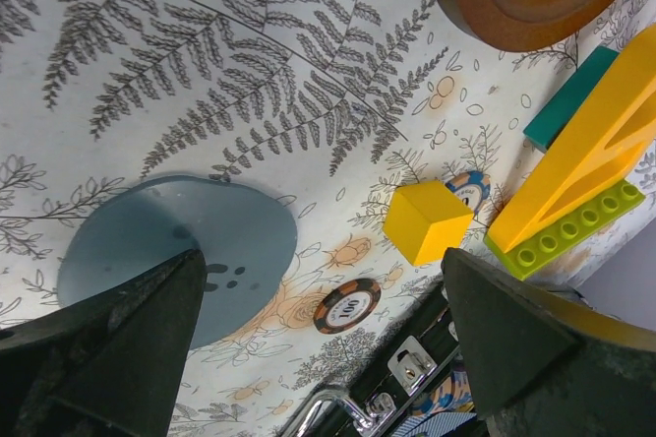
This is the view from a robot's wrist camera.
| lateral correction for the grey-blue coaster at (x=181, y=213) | Left. |
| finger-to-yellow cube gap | 2 in. |
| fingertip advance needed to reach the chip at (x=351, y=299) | 1 in. |
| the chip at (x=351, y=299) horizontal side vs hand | Right. |
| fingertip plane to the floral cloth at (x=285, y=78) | 1 in. |
